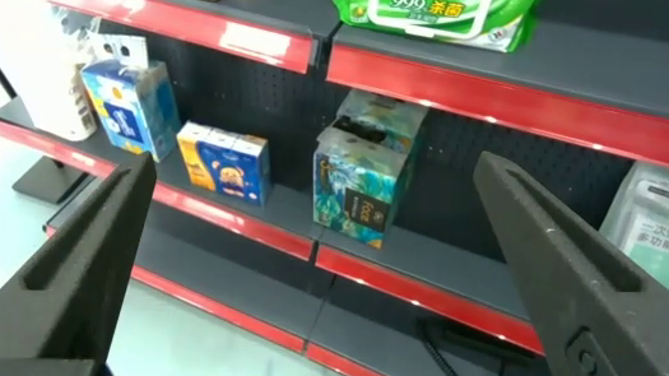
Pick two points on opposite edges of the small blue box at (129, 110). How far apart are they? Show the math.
Real span ≈ 15.5 cm
Edges: (100, 119), (174, 98)
Span in the image = √((174 − 100)² + (119 − 98)²) = 77 px
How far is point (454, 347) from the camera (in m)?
0.965
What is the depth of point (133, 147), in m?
0.856
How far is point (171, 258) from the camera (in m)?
1.109
